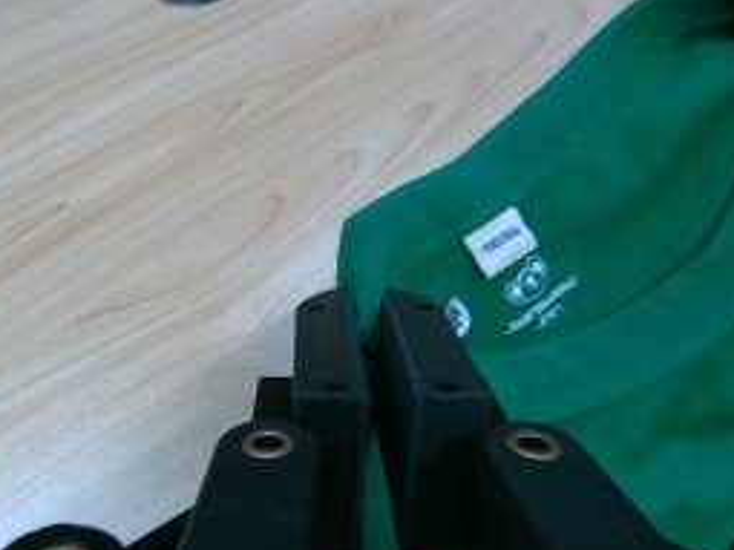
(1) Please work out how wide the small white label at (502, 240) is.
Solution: Around 0.5 inches
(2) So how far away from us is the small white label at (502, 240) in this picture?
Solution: Around 5.8 inches
